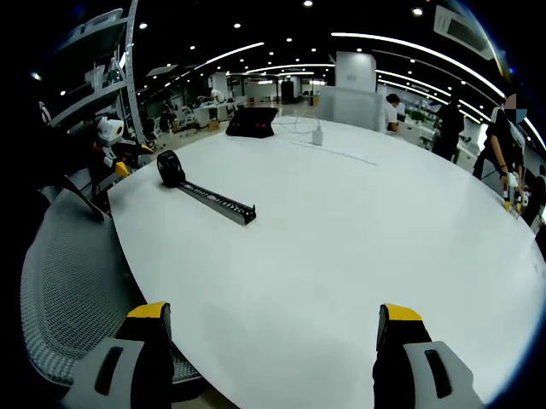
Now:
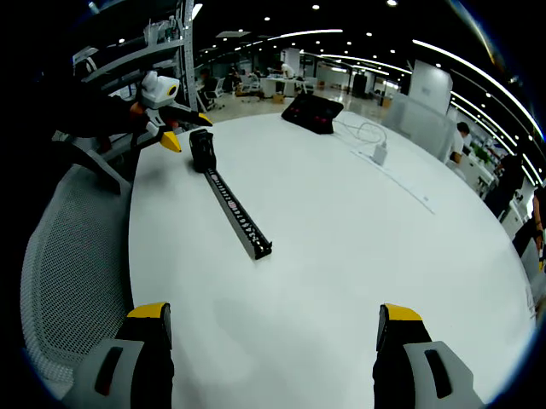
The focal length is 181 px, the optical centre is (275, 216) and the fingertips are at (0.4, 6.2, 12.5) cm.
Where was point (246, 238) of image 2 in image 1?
[232, 212]
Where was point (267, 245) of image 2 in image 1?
[251, 210]
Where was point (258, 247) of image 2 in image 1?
[245, 214]
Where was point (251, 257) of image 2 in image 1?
[240, 224]
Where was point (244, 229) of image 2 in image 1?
[228, 208]
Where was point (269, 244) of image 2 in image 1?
[252, 209]
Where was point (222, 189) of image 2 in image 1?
[198, 191]
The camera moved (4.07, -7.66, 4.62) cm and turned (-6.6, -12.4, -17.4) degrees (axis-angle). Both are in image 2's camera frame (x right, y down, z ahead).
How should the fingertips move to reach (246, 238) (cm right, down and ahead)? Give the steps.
Match in image 1: (232, 212)
Lens distortion: small
Corrected for the turn = (232, 212) rotated by (6.6, 12.4, 17.4) degrees = (277, 185)
Disparity in y = 185 − 238 = -53 px
Pixels from centre = 185 − 216 = -31 px
Depth = (focal length × move down − pixels from centre × move ahead) ÷ disparity = (181 × (-7.66) − (-31) × 4.62) ÷ (-53) = (-1386.46 − (-143.22)) ÷ (-53) = -1243.24 ÷ (-53) = 23.5 cm
Right of the camera = (x − centre x) × depth ÷ focal length = (246 − 275) × 23.5 ÷ 181 = -3.8 cm
Down from the camera = (y − centre y) × depth ÷ focal length = (238 − 216) × 23.5 ÷ 181 = 2.9 cm
Offset = (right, down, depth) − fingertips = (-3.8, 2.9, 23.5) − (0.4, 6.2, 12.5) = (-4.2, -3.3, 11.0) cm
Between the fingers? no
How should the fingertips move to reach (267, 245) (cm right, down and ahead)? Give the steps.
Match in image 1: (251, 210)
Lens distortion: small
Corrected for the turn = (251, 210) rotated by (6.6, 12.4, 17.4) degrees = (296, 188)
Disparity in y = 188 − 245 = -57 px
Pixels from centre = 188 − 216 = -28 px
Depth = (focal length × move down − pixels from centre × move ahead) ÷ disparity = (181 × (-7.66) − (-28) × 4.62) ÷ (-57) = (-1386.46 − (-129.36)) ÷ (-57) = -1257.1 ÷ (-57) = 22.1 cm
Right of the camera = (x − centre x) × depth ÷ focal length = (267 − 275) × 22.1 ÷ 181 = -1.0 cm
Down from the camera = (y − centre y) × depth ÷ focal length = (245 − 216) × 22.1 ÷ 181 = 3.5 cm
Offset = (right, down, depth) − fingertips = (-1.0, 3.5, 22.1) − (0.4, 6.2, 12.5) = (-1.4, -2.7, 9.6) cm
Between the fingers? no
